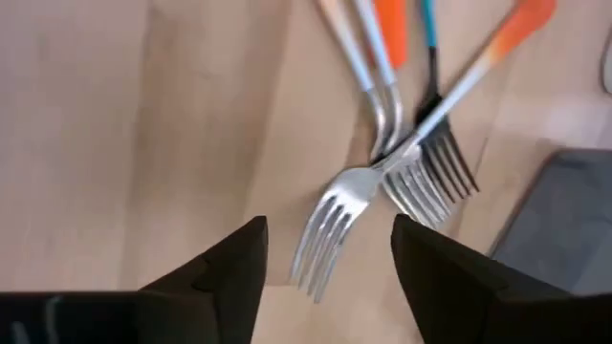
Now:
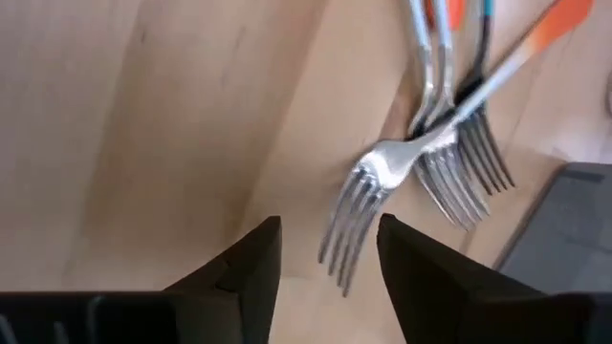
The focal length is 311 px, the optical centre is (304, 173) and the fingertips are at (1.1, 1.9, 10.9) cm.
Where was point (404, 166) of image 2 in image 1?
[368, 189]
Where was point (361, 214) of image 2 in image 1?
[334, 230]
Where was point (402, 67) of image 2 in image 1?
[356, 104]
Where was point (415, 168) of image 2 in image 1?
[383, 185]
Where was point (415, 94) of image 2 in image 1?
[372, 126]
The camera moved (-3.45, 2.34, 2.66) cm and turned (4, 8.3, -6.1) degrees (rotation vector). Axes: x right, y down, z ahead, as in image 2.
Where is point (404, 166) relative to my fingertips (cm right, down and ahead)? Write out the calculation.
Match in image 1: (368, 189)
Lens distortion: small
Without the rotation = (368, 189) rotated by (-4, -8.3, 6.1) degrees = (319, 215)
Parallax in x = 319 - 404 = -85 px
Pixels from centre = 319 - 304 = 15 px
Depth = (focal length · move right - pixels from centre · move ahead) / parallax = (311 · (-3.45) - 15 · 2.66) / (-85) = (-1072.95 - 39.9) / (-85) = -1112.85 / (-85) = 13.1 cm
Right of the camera = (x - centre x) · depth / focal length = (404 - 304) · 13.1 / 311 = 4.2 cm
Down from the camera = (y - centre y) · depth / focal length = (166 - 173) · 13.1 / 311 = -0.3 cm
From the fingertips = (right, down, depth) - fingertips = (4.2, -0.3, 13.1) - (1.1, 1.9, 10.9) = (3.1, -2.2, 2.2) cm
If I closed now, would that point be between the fingertips? no
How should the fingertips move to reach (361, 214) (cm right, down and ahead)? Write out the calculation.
Match in image 1: (334, 230)
Lens distortion: small
Without the rotation = (334, 230) rotated by (-4, -8.3, 6.1) degrees = (282, 253)
Parallax in x = 282 - 361 = -79 px
Pixels from centre = 282 - 304 = -22 px
Depth = (focal length · move right - pixels from centre · move ahead) / parallax = (311 · (-3.45) - (-22) · 2.66) / (-79) = (-1072.95 - (-58.52)) / (-79) = -1014.43 / (-79) = 12.8 cm
Right of the camera = (x - centre x) · depth / focal length = (361 - 304) · 12.8 / 311 = 2.3 cm
Down from the camera = (y - centre y) · depth / focal length = (214 - 173) · 12.8 / 311 = 1.7 cm
From the fingertips = (right, down, depth) - fingertips = (2.3, 1.7, 12.8) - (1.1, 1.9, 10.9) = (1.2, -0.2, 1.9) cm
If I closed now, would that point be between the fingertips? no
